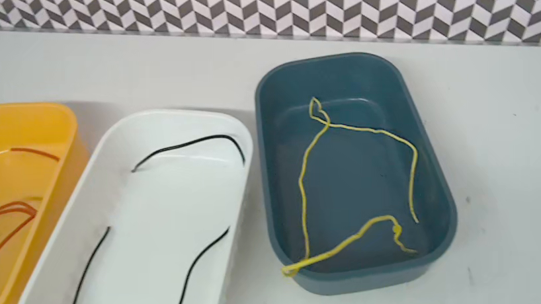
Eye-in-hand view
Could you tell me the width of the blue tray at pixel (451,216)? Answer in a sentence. It measures about 7.3 inches.
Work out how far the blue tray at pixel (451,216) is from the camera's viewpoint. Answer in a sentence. Its depth is about 15.8 inches.
